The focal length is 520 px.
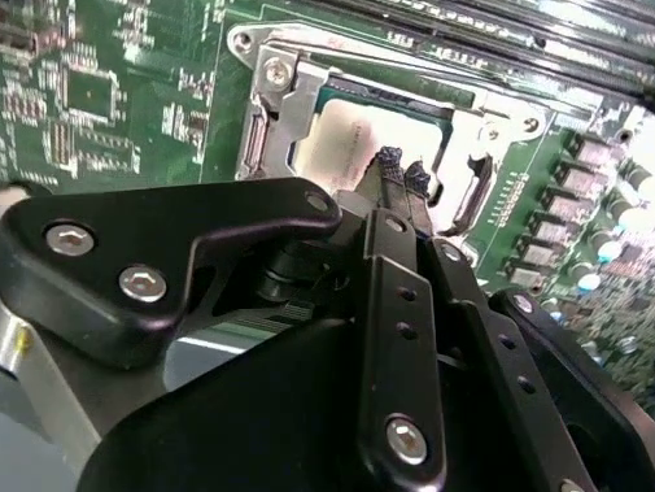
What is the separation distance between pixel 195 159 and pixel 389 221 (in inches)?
3.34

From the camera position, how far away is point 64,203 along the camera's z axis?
7.8cm

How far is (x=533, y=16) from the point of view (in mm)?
142

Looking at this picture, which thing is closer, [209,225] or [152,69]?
[209,225]

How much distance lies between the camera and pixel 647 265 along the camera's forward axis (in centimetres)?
18.9

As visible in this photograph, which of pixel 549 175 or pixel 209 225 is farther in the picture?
pixel 549 175

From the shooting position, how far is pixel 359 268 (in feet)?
0.332

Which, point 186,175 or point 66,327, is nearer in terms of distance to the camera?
point 66,327

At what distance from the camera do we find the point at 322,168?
16.8 centimetres

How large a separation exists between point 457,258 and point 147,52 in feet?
0.368

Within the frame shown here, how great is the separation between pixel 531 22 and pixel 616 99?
0.127 feet

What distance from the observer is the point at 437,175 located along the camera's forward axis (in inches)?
6.53

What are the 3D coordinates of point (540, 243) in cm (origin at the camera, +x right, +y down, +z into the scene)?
(7.6, -0.1, 18.0)

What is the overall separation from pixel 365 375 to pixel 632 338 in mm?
186

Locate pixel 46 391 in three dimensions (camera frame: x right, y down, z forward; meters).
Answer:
(-0.038, 0.020, 0.072)

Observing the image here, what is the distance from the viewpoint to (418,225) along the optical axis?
130mm

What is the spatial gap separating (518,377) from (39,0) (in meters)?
0.163

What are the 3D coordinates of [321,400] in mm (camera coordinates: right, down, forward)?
(-1, 22, 73)

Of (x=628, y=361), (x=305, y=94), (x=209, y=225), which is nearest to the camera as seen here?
(x=209, y=225)

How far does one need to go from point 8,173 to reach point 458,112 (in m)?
0.156

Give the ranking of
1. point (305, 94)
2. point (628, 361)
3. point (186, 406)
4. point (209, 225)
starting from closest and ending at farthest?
point (186, 406) < point (209, 225) < point (305, 94) < point (628, 361)

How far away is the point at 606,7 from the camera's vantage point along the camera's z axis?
13.9 cm

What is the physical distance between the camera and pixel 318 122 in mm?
159
